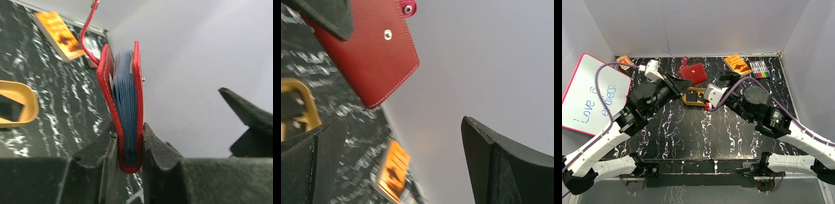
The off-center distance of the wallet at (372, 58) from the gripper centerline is 0.03 m to the left.
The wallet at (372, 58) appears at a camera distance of 0.18 m.
